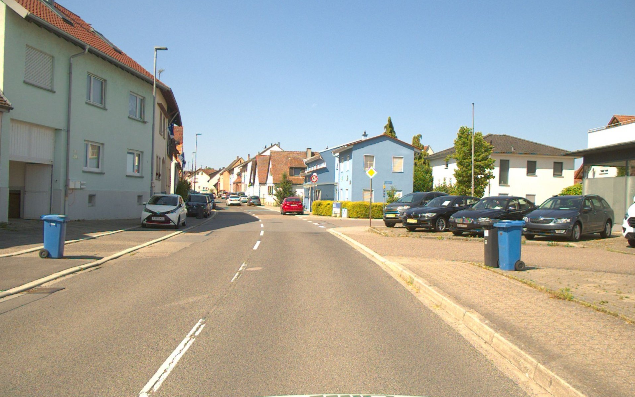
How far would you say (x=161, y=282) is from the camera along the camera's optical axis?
381 inches

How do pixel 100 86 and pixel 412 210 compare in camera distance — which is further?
pixel 100 86

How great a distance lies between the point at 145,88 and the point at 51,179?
30.5 ft

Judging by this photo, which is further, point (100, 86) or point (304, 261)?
point (100, 86)

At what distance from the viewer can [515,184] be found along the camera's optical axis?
47.7m

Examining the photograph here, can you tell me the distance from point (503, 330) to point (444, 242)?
1223 centimetres

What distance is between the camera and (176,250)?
1519 cm

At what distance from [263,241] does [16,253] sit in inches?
297

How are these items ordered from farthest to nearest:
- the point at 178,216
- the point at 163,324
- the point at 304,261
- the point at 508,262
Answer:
the point at 178,216, the point at 304,261, the point at 508,262, the point at 163,324

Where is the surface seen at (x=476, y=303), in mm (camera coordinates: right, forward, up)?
(2097, 7083, -1327)

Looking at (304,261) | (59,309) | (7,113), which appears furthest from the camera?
(7,113)

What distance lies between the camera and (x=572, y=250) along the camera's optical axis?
1467 cm

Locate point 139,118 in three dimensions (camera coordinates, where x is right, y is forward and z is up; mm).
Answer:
(-9621, 29102, 4120)

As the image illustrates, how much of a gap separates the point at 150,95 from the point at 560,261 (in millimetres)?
24433

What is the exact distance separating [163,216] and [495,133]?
37.8 metres

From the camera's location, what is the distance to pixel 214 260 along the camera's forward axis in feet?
42.1

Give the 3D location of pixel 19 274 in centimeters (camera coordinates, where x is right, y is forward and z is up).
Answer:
(-555, 1007, -134)

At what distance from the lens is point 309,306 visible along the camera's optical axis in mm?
7448

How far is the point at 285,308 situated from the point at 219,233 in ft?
51.4

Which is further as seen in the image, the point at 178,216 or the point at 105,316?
the point at 178,216

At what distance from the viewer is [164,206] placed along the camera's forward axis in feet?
77.9

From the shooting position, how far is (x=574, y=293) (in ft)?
24.3

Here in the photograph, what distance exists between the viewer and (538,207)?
19.0m
